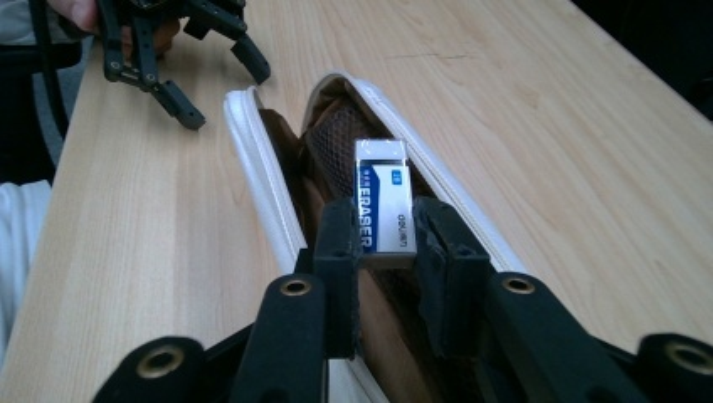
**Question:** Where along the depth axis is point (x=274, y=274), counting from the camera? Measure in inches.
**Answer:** around 9 inches

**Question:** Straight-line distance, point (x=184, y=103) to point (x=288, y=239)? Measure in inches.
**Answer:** around 8 inches

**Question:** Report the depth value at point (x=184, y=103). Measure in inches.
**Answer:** around 11 inches

